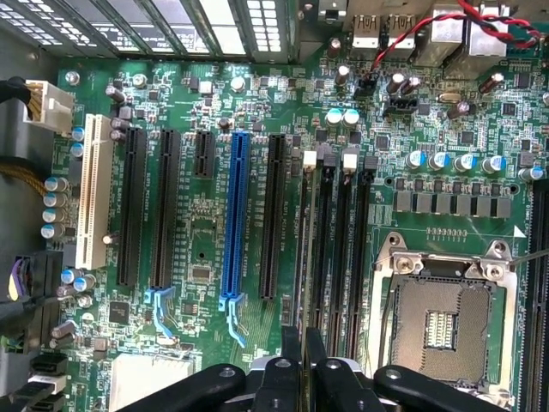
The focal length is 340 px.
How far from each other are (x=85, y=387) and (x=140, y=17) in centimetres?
20.7

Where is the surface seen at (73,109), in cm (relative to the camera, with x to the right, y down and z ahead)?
(-12.0, -6.0, 20.1)

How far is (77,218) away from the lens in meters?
0.200

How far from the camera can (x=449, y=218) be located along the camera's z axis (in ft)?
0.606

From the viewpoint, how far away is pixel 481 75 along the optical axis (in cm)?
18.3

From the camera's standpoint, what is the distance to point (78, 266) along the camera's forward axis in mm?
185

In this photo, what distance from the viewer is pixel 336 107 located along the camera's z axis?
19.0 cm

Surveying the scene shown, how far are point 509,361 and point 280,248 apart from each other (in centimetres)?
13.9

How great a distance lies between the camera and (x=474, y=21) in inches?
6.08

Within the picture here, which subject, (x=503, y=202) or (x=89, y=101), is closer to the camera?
(x=503, y=202)

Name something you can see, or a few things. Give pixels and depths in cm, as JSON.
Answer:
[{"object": "ram", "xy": [302, 258], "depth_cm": 19.0}, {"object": "bare CPU socket", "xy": [442, 318], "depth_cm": 18.4}]

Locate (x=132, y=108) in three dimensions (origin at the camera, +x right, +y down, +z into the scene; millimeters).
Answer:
(-84, -60, 199)

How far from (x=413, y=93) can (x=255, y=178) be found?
10.0cm

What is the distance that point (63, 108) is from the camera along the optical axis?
19.0 cm

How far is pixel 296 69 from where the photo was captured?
19.2 centimetres

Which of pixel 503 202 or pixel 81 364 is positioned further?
pixel 81 364

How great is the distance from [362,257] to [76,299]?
169 millimetres
